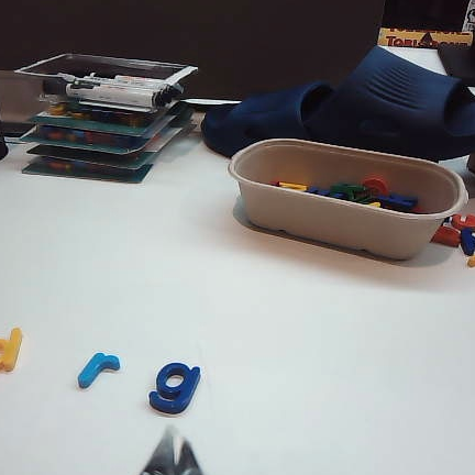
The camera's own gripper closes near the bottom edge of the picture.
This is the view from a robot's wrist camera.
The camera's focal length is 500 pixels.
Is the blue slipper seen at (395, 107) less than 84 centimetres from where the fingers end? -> Yes.
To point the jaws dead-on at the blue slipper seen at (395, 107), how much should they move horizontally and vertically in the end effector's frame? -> Right by 15.9 centimetres, down by 4.0 centimetres.
